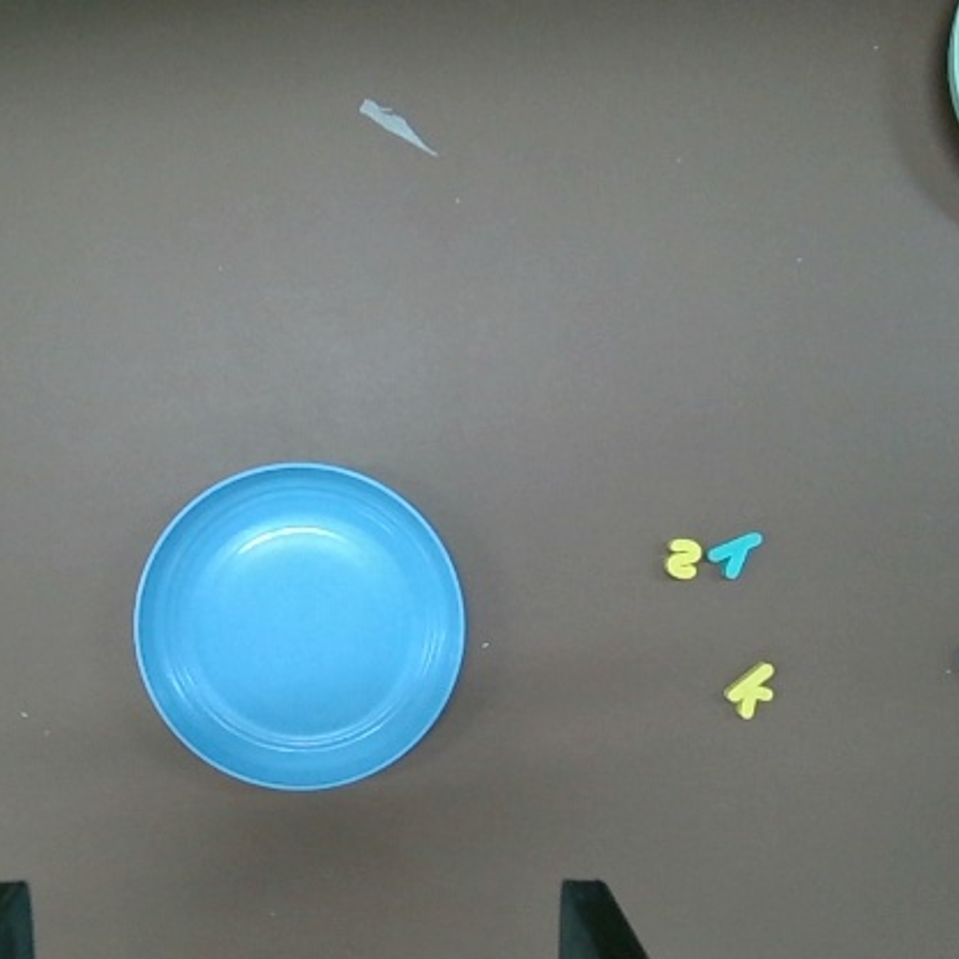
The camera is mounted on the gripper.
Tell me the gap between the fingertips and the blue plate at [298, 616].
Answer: 38.9 centimeters
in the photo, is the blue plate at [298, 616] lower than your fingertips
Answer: no
